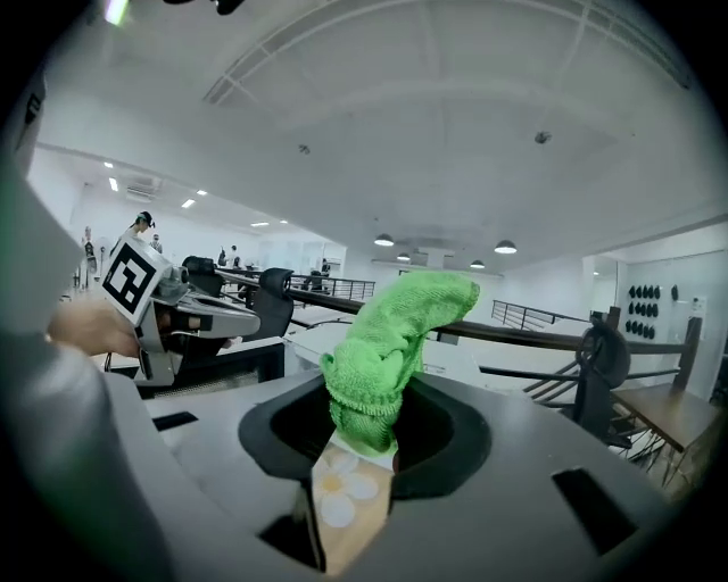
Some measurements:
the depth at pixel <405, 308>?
9.3 cm
